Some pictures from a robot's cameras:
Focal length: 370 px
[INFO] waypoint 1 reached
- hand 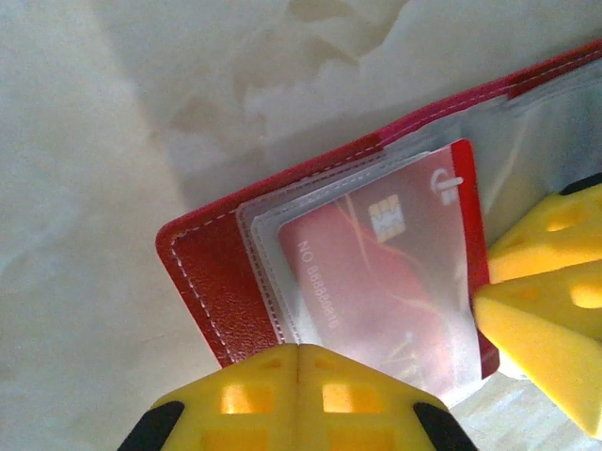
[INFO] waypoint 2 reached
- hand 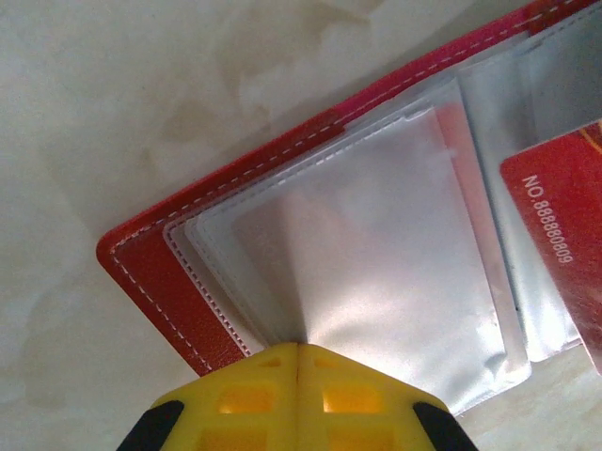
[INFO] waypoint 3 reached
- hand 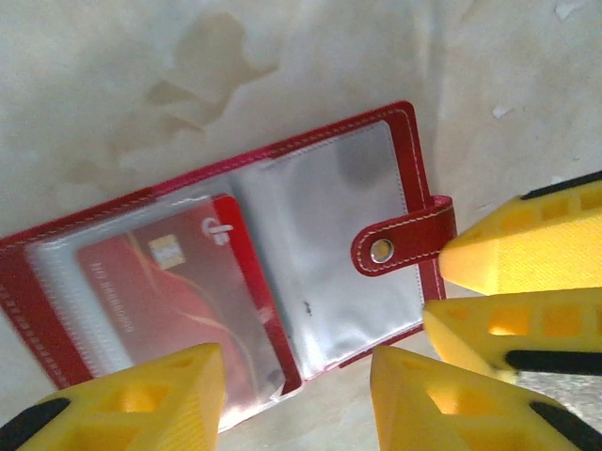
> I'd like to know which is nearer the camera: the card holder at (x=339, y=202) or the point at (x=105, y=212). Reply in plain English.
Pretty sure it's the point at (x=105, y=212).
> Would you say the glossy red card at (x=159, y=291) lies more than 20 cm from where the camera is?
No
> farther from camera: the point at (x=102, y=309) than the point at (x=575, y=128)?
No
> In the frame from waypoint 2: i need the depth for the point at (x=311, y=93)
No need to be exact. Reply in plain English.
It's 8 cm away.
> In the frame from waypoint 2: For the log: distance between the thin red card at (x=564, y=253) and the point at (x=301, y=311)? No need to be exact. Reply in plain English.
roughly 6 cm
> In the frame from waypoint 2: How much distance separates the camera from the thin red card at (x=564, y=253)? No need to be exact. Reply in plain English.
About 9 cm from the camera.
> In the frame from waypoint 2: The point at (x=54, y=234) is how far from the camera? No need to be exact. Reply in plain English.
It's about 8 cm away.
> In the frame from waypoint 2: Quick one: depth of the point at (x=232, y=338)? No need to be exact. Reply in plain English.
I'd estimate 9 cm.
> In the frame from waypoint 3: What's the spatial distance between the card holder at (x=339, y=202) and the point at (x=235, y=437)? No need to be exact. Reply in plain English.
It comes to 11 cm.
